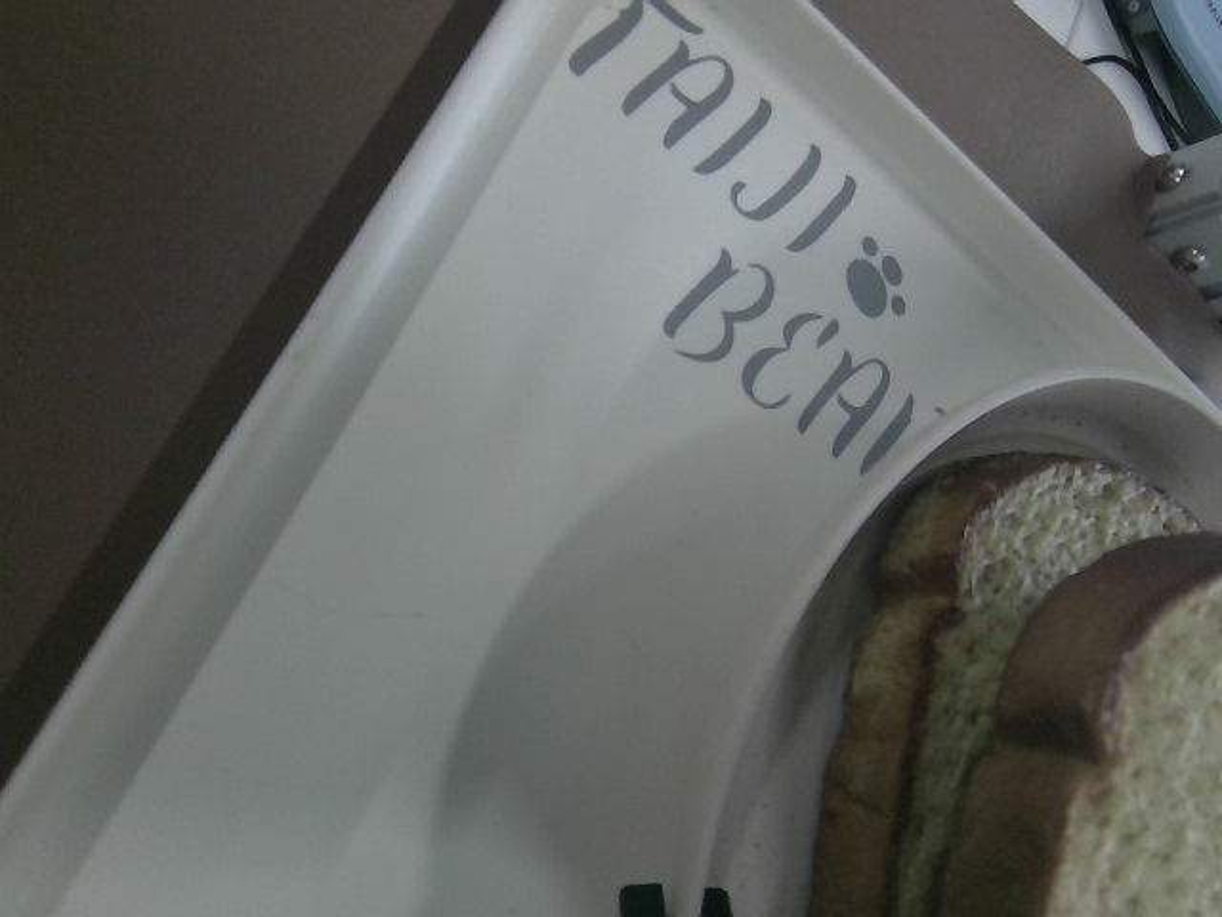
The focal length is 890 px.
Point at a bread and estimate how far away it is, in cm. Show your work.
Pixel: (1003, 526)
Endpoints: (816, 857), (1088, 462)
Span in pixels = sqrt((1088 - 816)^2 + (857 - 462)^2) = 480 px
Real span ≈ 9.2 cm
Depth = focal length * real span / span in pixels = 890 * 9.2 / 480 = 17.1 cm
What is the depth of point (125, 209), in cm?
14.3
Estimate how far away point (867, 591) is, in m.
0.175
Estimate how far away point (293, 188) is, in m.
0.156
